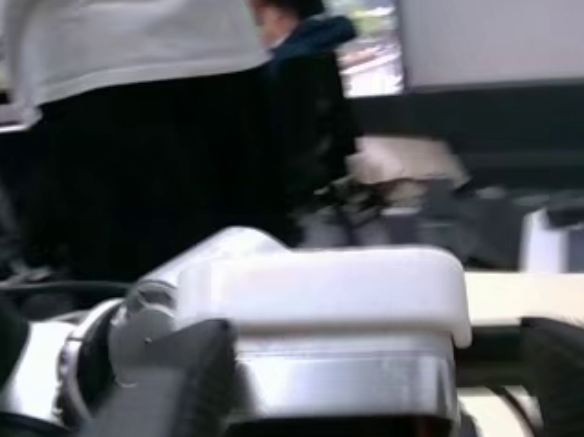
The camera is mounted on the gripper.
Q: Who's closer to the camera, point (x=6, y=366) or point (x=213, y=314)? Tell me briefly.
A: Depth-wise, of point (x=6, y=366) and point (x=213, y=314), the nearer is point (x=213, y=314).
Q: Compare the depth of point (x=107, y=371) and point (x=393, y=316). Which is farther? Tell me briefly.
A: Of the pair point (x=107, y=371) and point (x=393, y=316), the one farther out is point (x=107, y=371).
Q: the depth at point (x=300, y=430)? Tell me briefly.
A: Point (x=300, y=430) lies at roughly 0.097 m from the camera.
Q: Are the camera and point (x=375, y=254) separated by more than 0.05 m?
A: yes
Q: Could you estimate how far point (x=450, y=384) is from the camera? Tell me briefly.
A: Relative to the camera, point (x=450, y=384) sits at a depth of 0.101 m.
Q: What is the distance between point (x=450, y=384) and point (x=213, y=314), measured point to point? Tell me briefly.
A: From point (x=450, y=384) to point (x=213, y=314) it is 0.035 m.
Q: what is distance between point (x=6, y=366) and point (x=107, y=371)
Tell me briefly.
A: Taking depth into account, point (x=6, y=366) and point (x=107, y=371) are 0.050 m apart.
